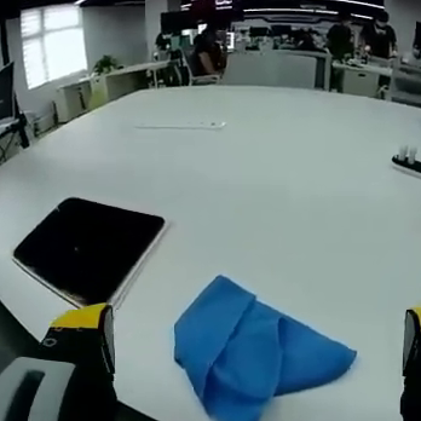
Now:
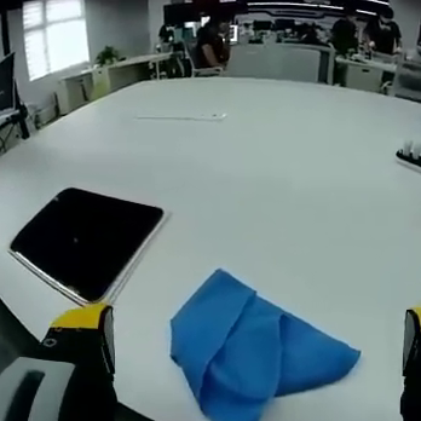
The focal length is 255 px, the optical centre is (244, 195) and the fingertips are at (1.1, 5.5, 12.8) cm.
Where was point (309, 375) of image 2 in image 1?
[307, 375]
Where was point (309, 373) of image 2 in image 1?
[307, 373]
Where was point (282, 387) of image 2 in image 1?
[282, 387]
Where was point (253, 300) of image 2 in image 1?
[253, 305]
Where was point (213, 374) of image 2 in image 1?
[216, 375]
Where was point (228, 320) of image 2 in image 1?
[229, 324]
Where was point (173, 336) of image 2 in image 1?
[176, 340]
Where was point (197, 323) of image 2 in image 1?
[200, 327]
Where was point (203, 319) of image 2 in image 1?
[205, 324]
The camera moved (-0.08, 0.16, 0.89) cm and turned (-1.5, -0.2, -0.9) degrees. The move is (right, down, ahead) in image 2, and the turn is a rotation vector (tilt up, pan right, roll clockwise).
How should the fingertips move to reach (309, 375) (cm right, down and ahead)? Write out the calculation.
In image 1: (307, 375)
Lens distortion: too large to triangulate
Depth by eye ≈ 14.6 cm
Right of the camera ≈ 4.6 cm
Down from the camera ≈ 13.0 cm
Offset = (right, down, depth) - fingertips = (4.6, 13.0, 14.6) - (1.1, 5.5, 12.8) = (3.5, 7.5, 1.8) cm
If I closed now, would that point be between the fingertips? no
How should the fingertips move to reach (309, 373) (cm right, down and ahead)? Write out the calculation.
In image 1: (307, 373)
Lens distortion: too large to triangulate
Depth by eye ≈ 14.7 cm
Right of the camera ≈ 4.6 cm
Down from the camera ≈ 12.8 cm
Offset = (right, down, depth) - fingertips = (4.6, 12.8, 14.7) - (1.1, 5.5, 12.8) = (3.5, 7.3, 1.9) cm
If I closed now, would that point be between the fingertips? no
